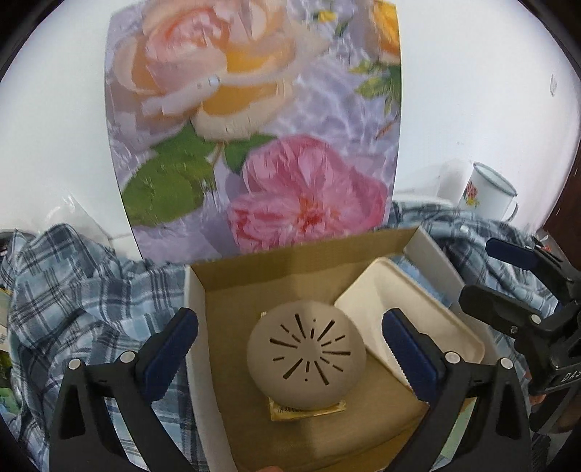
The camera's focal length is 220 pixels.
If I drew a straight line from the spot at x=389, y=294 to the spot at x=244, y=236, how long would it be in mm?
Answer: Approximately 151 millimetres.
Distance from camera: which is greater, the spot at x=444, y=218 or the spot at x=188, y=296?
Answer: The spot at x=444, y=218 sits farther back.
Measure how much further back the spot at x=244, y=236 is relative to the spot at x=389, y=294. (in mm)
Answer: by 46 millimetres
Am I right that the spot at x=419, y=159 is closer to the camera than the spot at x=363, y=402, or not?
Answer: no
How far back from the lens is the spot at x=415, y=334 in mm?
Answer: Its depth is about 81 millimetres.
